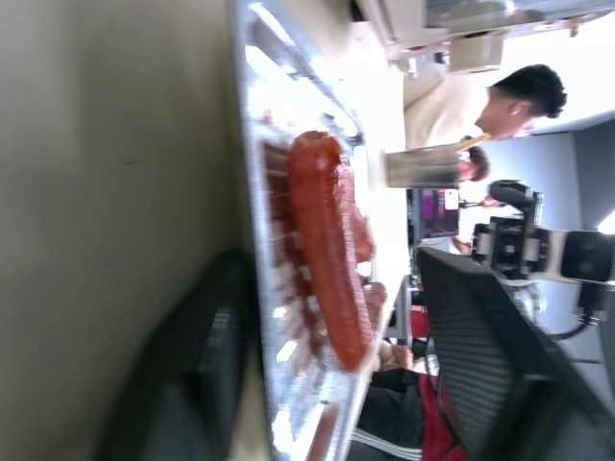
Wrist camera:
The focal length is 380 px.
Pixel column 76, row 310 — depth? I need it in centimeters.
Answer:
6.6 centimeters
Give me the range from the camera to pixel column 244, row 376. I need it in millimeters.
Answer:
80 millimeters
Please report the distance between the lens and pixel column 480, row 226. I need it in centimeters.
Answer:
38.8 centimeters
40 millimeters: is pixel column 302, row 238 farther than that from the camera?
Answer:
yes
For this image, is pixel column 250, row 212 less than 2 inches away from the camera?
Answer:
no
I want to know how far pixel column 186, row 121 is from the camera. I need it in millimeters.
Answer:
88 millimeters
